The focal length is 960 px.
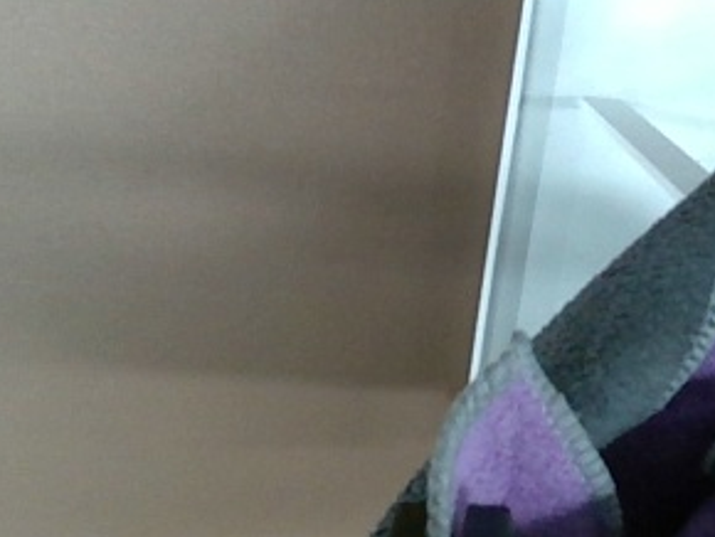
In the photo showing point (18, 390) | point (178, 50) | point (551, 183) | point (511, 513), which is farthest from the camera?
point (18, 390)

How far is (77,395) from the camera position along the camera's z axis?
346 millimetres

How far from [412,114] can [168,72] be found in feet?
0.248

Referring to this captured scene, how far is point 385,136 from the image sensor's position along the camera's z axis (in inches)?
12.26

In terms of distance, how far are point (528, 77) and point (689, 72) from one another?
5.4 cm

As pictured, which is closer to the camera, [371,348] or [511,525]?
[511,525]

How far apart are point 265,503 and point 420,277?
0.354 feet

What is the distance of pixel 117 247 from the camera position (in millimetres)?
324

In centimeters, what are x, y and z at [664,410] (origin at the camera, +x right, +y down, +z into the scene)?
(5.8, 2.7, 17.6)

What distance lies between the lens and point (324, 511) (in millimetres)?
373

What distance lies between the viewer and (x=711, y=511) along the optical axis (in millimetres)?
174

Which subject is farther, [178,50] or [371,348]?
[371,348]

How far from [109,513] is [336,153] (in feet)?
0.524

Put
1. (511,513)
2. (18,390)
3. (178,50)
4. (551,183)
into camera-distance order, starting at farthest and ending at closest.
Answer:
(18,390)
(551,183)
(178,50)
(511,513)

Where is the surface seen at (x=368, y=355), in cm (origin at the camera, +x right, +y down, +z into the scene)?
(0.5, 3.1, 34.6)

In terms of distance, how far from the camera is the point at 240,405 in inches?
13.83

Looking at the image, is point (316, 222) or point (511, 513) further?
point (316, 222)

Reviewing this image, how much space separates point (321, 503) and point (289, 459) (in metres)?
0.024

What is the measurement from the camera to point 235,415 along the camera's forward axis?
353mm

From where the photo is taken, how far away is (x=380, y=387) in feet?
1.153

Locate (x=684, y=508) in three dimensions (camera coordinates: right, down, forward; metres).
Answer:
(0.064, 0.047, 0.181)

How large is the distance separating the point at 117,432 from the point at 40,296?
5.7cm

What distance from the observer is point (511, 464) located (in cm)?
15.6
